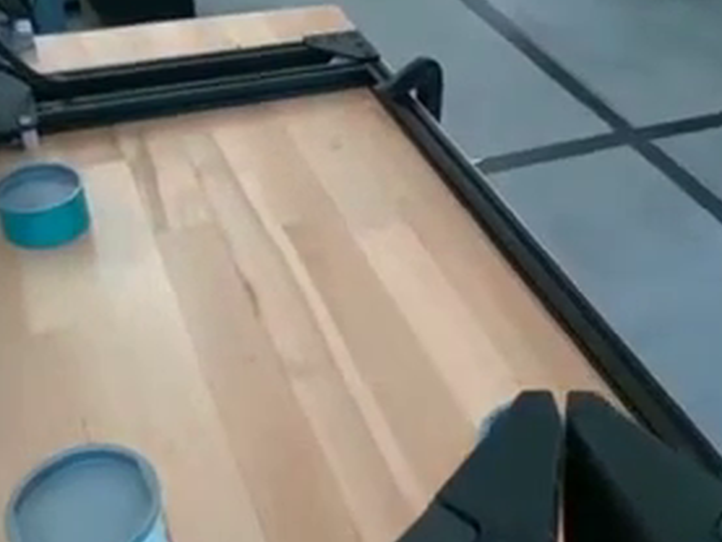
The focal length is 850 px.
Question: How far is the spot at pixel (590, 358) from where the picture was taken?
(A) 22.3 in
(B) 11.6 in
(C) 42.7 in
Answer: (A)

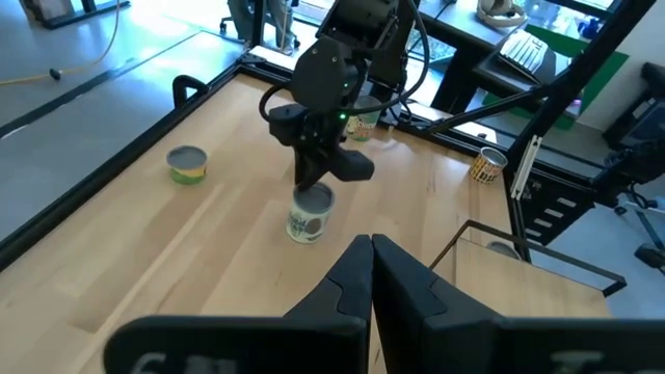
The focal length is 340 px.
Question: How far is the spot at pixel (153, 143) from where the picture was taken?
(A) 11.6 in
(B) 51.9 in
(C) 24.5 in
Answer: (C)

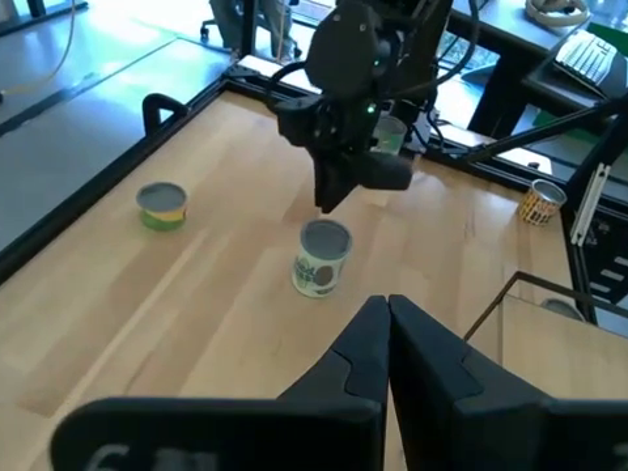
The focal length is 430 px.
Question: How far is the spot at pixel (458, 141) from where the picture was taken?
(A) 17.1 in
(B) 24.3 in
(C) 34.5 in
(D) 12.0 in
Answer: (C)

